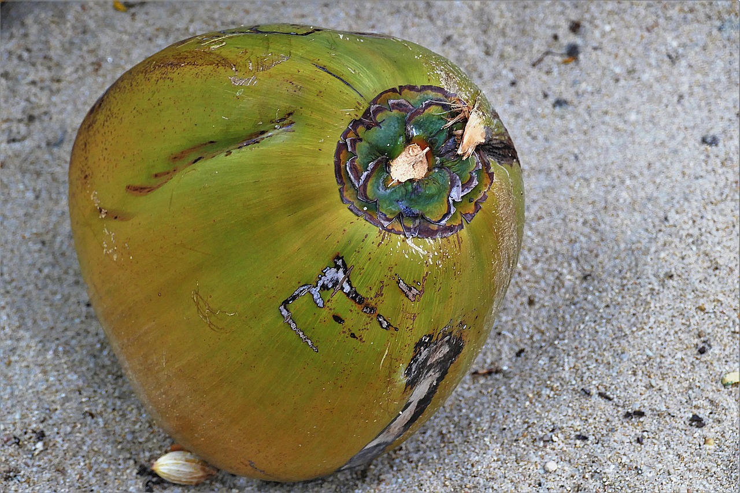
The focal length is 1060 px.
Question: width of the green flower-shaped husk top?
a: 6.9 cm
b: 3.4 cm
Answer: a

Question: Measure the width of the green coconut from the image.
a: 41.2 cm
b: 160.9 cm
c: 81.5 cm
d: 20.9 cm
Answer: d

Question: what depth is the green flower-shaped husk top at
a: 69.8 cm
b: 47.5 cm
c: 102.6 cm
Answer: b

